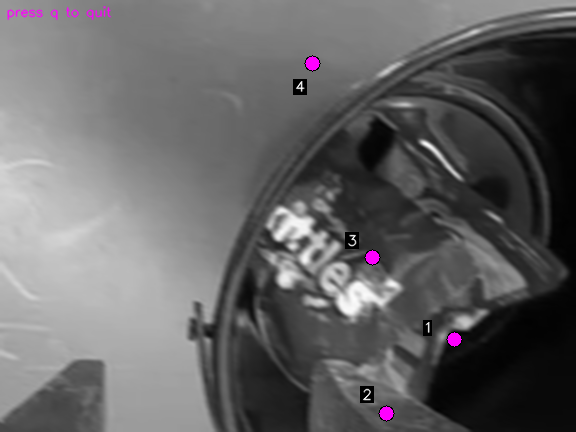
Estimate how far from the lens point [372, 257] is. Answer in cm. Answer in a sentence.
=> That's 25 centimetres.
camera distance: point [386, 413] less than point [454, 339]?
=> Yep.
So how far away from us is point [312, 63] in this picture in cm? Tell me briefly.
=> Roughly 28 centimetres from the viewpoint.
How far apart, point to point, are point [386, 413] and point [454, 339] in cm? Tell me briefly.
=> Looks like 22 centimetres.
